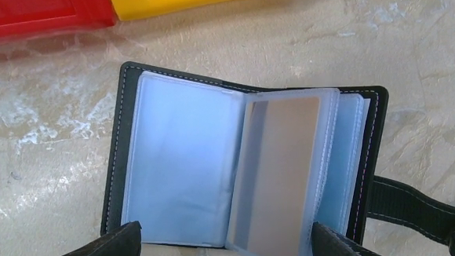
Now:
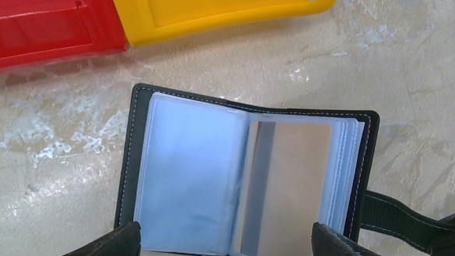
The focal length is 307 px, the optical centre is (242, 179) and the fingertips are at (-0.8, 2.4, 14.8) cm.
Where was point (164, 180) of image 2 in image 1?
[154, 167]
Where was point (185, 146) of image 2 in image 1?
[177, 131]
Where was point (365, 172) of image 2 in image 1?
[373, 155]
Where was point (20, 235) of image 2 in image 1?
[3, 227]
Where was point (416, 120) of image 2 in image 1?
[427, 106]
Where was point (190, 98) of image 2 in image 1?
[182, 78]
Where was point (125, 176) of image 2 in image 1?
[113, 163]
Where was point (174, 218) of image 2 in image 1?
[167, 208]
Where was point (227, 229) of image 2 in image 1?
[223, 219]
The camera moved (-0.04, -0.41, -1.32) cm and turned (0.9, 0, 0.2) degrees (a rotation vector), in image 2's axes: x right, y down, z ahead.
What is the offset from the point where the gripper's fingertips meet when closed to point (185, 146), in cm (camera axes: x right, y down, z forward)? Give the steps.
Same point in image 1: (177, 131)
Lens distortion: small
With the camera's turn undone = (177, 131) rotated by (-0.9, 0, -0.2) degrees = (177, 136)
Disparity in y = 136 - 146 = -10 px
Pixels from centre = 136 - 179 = -43 px
Depth = (focal length · move down - pixels from centre · move ahead) / disparity = (307 · (-0.41) - (-43) · (-1.32)) / (-10) = (-125.87 - 56.76) / (-10) = -182.63 / (-10) = 18.3 cm
Right of the camera = (x - centre x) · depth / focal length = (185 - 242) · 18.3 / 307 = -3.4 cm
Down from the camera = (y - centre y) · depth / focal length = (146 - 179) · 18.3 / 307 = -2.0 cm
From the fingertips = (right, down, depth) - fingertips = (-3.4, -2.0, 18.3) - (-0.8, 2.4, 14.8) = (-2.6, -4.4, 3.5) cm
Between the fingers? no
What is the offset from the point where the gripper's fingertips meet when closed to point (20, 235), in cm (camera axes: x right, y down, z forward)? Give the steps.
Same point in image 1: (3, 227)
Lens distortion: small
With the camera's turn undone = (3, 227) rotated by (-0.9, 0, -0.2) degrees = (3, 233)
Disparity in x = 3 - 20 = -17 px
Pixels from centre = 3 - 242 = -239 px
Depth = (focal length · move right - pixels from centre · move ahead) / disparity = (307 · (-0.04) - (-239) · (-1.32)) / (-17) = (-12.28 - 315.48) / (-17) = -327.76 / (-17) = 19.3 cm
Right of the camera ≈ -14.2 cm
Down from the camera ≈ 3.6 cm
From the fingertips = (right, down, depth) - fingertips = (-14.2, 3.6, 19.3) - (-0.8, 2.4, 14.8) = (-13.4, 1.2, 4.5) cm
Between the fingers? no
